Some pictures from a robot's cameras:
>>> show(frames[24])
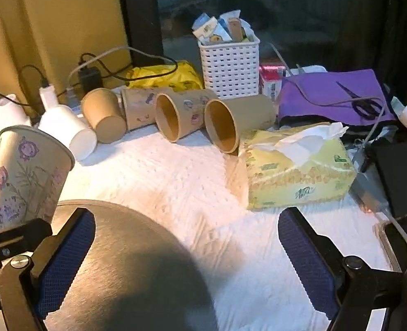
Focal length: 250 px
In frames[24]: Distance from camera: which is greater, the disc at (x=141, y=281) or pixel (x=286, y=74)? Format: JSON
{"answer": "pixel (x=286, y=74)"}
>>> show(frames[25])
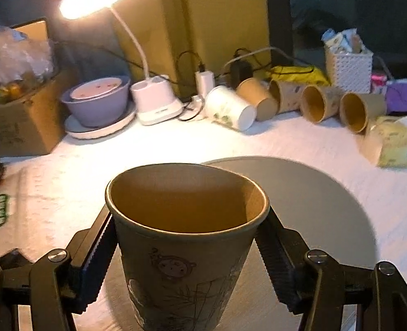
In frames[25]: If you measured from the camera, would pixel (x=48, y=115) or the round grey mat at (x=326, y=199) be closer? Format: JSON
{"answer": "round grey mat at (x=326, y=199)"}
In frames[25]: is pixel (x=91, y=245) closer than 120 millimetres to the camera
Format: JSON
{"answer": true}
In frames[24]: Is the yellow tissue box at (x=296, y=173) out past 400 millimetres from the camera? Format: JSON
{"answer": false}
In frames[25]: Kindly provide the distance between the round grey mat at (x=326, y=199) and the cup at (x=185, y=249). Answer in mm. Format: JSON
{"answer_mm": 275}
